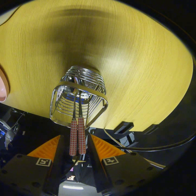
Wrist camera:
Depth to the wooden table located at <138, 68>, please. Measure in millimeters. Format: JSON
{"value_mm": 177}

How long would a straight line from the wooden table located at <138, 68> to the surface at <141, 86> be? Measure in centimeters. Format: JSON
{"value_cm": 5.4}

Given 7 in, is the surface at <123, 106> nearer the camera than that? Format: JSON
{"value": false}

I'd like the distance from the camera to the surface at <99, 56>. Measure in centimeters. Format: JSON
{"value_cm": 16.3}

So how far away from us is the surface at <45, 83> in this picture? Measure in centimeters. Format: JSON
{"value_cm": 20.5}

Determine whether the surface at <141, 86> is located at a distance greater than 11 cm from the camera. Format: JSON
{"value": true}

